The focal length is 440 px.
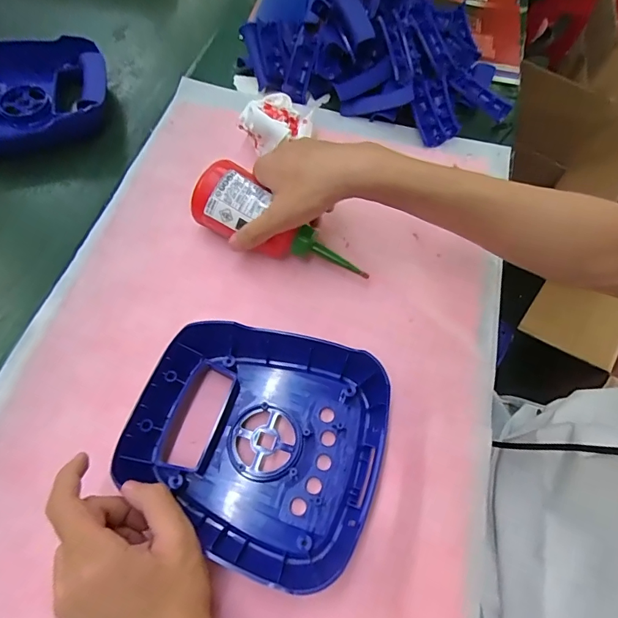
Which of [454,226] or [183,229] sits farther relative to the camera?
[183,229]

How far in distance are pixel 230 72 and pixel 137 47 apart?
0.446 feet

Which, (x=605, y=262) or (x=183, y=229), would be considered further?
(x=183, y=229)

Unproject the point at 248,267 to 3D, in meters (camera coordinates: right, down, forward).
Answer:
(-0.057, -0.039, 0.408)

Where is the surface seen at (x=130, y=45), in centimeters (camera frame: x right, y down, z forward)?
(-23.5, -34.6, 57.3)

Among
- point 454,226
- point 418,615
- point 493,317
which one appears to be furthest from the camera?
point 493,317

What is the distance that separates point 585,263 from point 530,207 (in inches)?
2.42

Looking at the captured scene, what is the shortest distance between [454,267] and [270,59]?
1.089 feet

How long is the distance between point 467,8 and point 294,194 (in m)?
0.49

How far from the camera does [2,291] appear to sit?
16.16 inches

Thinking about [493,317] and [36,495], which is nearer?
[36,495]

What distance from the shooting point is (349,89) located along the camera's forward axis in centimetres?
50.2

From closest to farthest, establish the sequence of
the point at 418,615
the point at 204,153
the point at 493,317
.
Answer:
the point at 418,615
the point at 493,317
the point at 204,153

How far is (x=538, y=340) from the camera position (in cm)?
91.8

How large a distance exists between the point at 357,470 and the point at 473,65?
513 mm

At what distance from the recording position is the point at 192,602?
249 millimetres

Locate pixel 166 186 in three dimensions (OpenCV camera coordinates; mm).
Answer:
(-148, -127, 451)

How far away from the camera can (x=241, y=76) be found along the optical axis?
54.0cm

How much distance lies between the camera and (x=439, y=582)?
313 mm

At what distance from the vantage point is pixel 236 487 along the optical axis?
12.74 inches

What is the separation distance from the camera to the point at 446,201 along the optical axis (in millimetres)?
333

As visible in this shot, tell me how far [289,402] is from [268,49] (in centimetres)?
42.1

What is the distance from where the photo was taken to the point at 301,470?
0.33 meters
